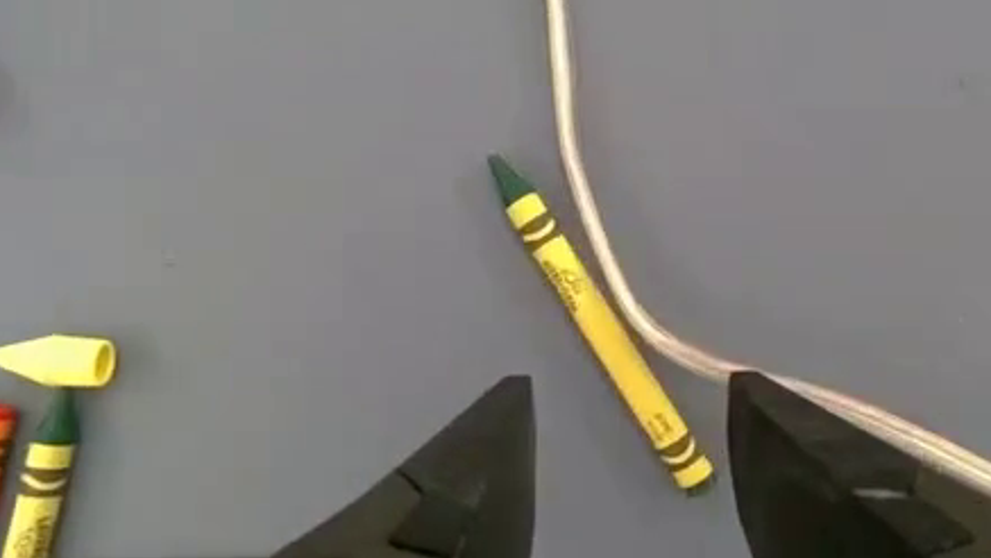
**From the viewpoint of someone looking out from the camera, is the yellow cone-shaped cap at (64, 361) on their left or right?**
Left.

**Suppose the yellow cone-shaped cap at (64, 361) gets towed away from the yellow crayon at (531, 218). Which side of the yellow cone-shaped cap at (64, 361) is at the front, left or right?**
Left.

